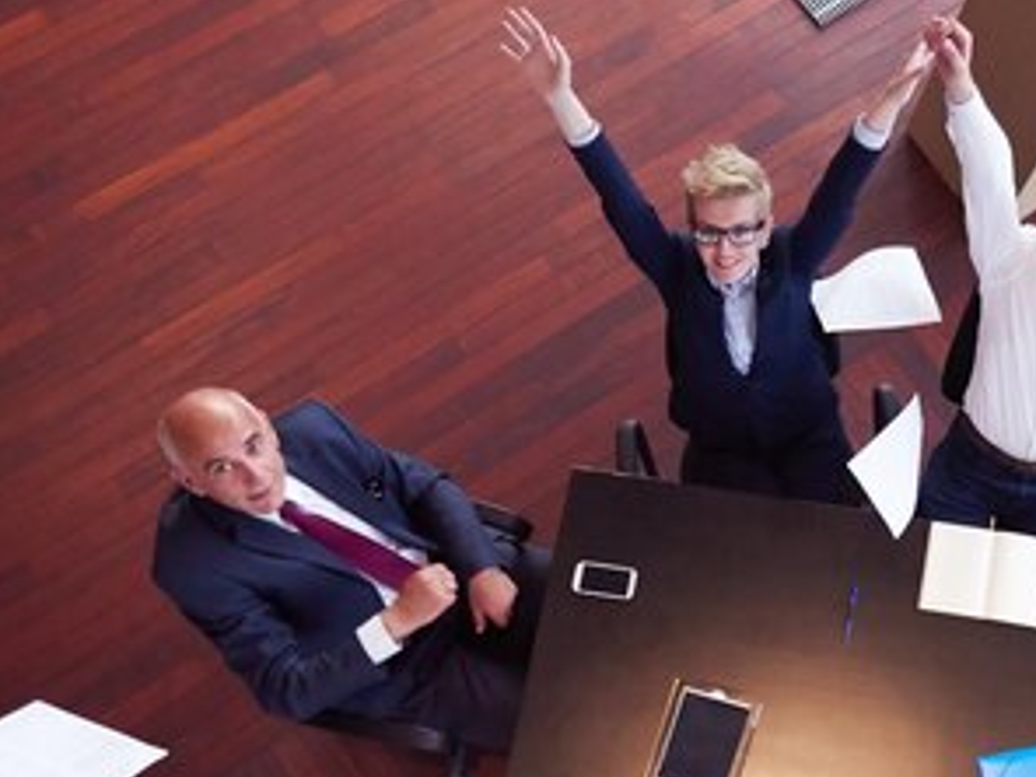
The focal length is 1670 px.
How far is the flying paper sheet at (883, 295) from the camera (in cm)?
331.1
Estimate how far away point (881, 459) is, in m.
3.00
